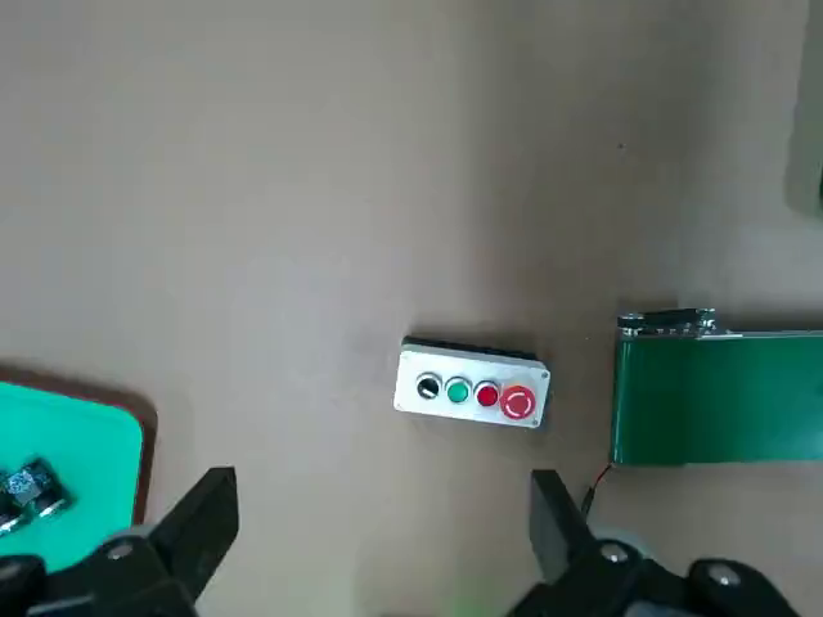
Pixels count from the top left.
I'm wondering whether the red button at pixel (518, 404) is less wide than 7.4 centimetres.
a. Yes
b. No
a
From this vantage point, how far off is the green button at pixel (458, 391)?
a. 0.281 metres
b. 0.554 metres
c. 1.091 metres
b
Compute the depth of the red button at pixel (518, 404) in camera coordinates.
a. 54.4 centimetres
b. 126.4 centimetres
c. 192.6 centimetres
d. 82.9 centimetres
a
